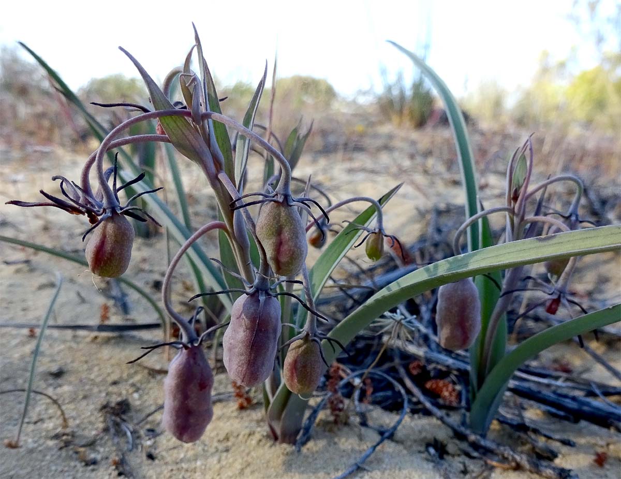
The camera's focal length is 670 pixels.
I want to know how far the seed pod near (188, 394) is from the camera. ~176 mm
Estimate depth: the green seed pod near (252, 338). ~156 mm
What is the depth value of the green plant leaf near (318, 285)? ~199 mm
Find the depth of the narrow strap-shaped leaf near (459, 143). ~225 mm
How far does the camera sit from point (79, 350)? ~252 mm
Need depth of point (118, 374) from the camera. ~242 mm
What is the depth value of point (54, 409)? ~220 mm
How far from the camera would you say point (252, 313) is? ~156 mm
